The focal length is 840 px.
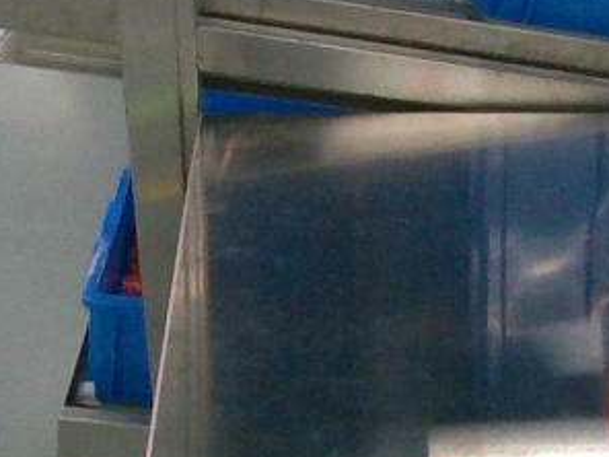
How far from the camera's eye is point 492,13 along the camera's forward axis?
83.1cm

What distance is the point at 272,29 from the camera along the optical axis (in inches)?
29.46

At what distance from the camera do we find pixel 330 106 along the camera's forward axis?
783mm

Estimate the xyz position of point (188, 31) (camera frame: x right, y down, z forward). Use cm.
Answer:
(-10.0, -16.7, 70.2)

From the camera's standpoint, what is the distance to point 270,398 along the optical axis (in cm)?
41.1

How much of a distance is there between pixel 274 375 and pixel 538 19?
1.782ft

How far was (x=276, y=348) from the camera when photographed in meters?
0.447

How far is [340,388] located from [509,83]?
1.447ft

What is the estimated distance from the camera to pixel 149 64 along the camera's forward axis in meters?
0.709

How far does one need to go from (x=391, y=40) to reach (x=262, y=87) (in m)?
0.129

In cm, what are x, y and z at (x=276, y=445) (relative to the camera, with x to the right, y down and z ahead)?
(-1.4, 10.1, 38.3)

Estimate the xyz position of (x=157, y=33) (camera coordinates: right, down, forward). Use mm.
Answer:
(-125, -164, 696)

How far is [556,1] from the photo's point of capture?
814 mm

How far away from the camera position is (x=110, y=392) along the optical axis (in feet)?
3.392

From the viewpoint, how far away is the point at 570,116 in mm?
760

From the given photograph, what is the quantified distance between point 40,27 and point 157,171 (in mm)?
164
